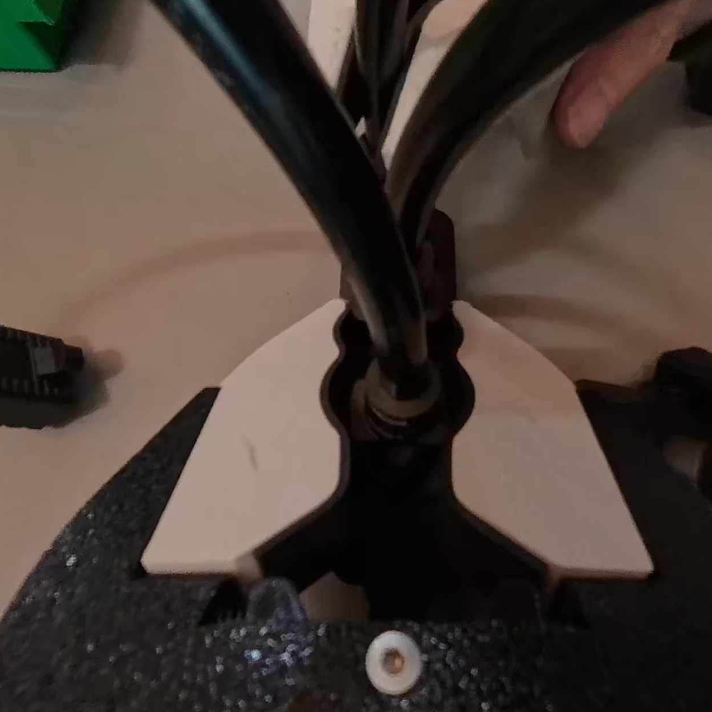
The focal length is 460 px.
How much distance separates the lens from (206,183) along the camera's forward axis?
19.7 cm

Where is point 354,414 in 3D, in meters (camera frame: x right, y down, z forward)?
(0.001, 0.015, 0.121)

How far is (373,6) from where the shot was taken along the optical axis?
0.070 m

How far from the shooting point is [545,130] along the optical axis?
0.628ft

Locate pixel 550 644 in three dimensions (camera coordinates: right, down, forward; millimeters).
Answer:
(22, 31, 50)

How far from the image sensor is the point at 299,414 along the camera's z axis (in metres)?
0.089

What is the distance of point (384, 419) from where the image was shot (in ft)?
0.371

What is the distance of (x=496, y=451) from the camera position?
0.256ft

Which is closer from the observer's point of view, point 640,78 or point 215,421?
point 215,421

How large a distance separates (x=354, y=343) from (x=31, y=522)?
0.404 feet

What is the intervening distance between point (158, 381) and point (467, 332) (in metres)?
0.117

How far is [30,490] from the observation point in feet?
0.538

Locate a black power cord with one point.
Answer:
(228, 46)

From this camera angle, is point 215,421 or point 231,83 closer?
point 231,83

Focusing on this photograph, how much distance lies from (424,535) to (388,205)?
0.380 ft

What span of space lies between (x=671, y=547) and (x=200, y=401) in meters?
0.083

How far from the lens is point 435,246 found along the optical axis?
13.8 centimetres
